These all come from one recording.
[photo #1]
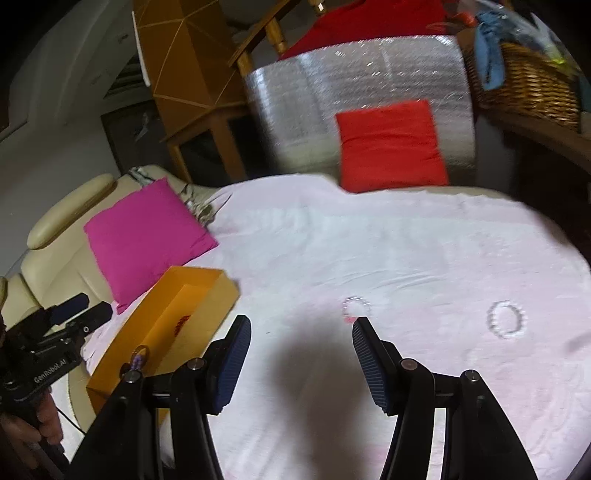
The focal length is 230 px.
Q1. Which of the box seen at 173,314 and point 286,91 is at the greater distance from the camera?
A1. Point 286,91, it's more distant.

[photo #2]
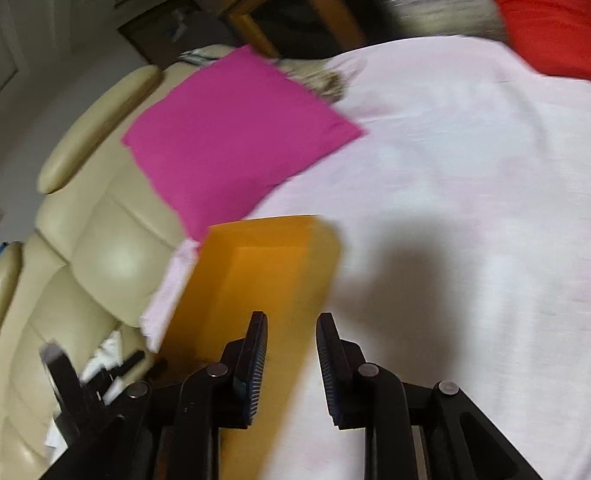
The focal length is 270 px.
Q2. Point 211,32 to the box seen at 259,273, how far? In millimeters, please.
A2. Around 4474 mm, point to point.

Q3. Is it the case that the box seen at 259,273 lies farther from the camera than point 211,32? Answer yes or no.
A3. No

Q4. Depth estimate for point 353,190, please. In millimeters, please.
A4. Roughly 350 mm.

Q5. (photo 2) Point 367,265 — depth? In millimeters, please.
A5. Its depth is about 264 mm.

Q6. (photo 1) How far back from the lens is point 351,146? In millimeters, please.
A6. About 793 mm.

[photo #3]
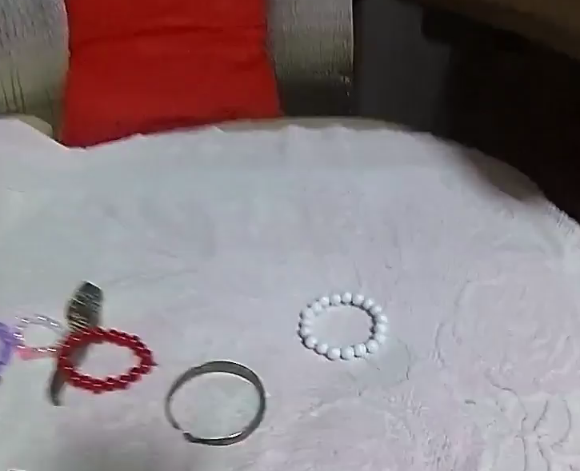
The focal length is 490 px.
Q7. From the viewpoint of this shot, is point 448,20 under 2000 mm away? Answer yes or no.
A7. Yes

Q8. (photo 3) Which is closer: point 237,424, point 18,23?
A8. Point 237,424 is the nearer one.

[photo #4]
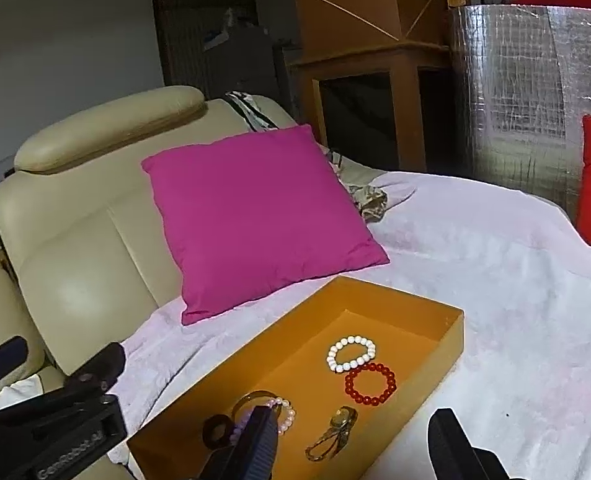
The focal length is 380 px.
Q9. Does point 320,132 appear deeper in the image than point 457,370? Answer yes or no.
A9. Yes

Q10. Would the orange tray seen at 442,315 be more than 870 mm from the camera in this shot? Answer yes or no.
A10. No

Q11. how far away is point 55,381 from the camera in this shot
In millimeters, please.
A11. Somewhere near 648 mm.

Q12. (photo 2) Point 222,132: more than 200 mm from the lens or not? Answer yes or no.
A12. Yes

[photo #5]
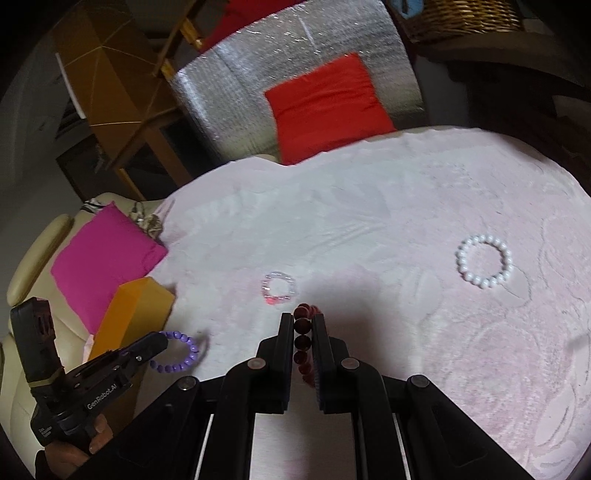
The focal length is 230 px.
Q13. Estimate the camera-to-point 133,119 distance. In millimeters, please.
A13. Estimated at 664 mm.

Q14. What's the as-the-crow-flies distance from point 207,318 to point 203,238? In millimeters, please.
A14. roughly 279 mm

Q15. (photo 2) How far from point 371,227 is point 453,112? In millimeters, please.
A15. I get 274 mm.

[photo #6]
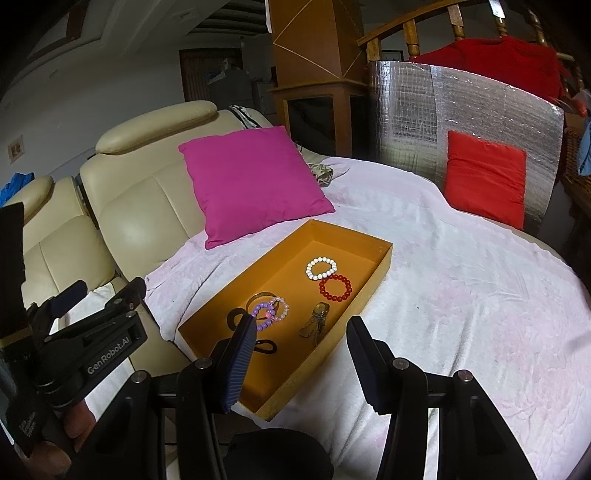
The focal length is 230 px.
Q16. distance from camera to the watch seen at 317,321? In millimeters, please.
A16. 363 mm, roughly.

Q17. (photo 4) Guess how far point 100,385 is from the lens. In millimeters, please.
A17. That's 153 mm.

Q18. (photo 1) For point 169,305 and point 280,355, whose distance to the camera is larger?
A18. I think point 169,305.

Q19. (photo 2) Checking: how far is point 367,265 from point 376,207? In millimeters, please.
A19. Best guess: 81 mm.

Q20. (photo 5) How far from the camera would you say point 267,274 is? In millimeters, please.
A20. I'd estimate 292 mm.

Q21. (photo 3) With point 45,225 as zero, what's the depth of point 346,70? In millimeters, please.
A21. Looks like 591 mm.

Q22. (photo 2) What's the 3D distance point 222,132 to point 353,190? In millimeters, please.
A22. ~258 mm

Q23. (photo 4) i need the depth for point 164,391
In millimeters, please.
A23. Roughly 500 mm.

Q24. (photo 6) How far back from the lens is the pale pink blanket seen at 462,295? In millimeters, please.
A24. About 354 mm from the camera.

